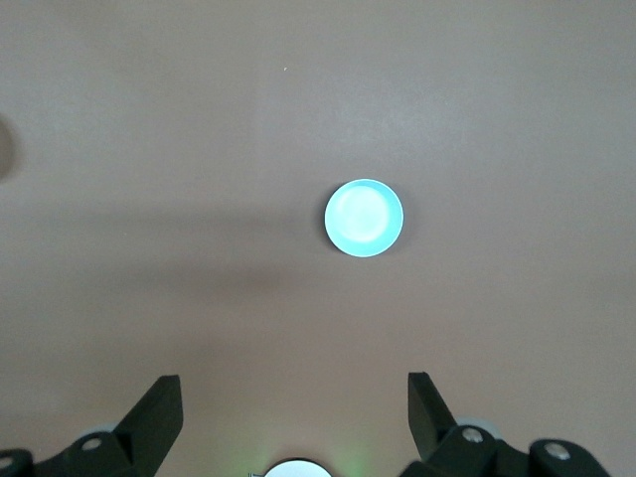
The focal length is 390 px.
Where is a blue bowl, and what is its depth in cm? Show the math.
Pixel: (365, 218)
Edge pixels: (324, 218), (403, 218)
Span in the image = 403 - 324 = 79 px
True span ~ 12.5 cm
Depth = focal length * true span / span in the image = 390 * 12.5 / 79 = 61.7 cm
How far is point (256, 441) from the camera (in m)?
0.727
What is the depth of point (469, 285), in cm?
66.0
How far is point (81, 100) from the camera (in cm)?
59.4
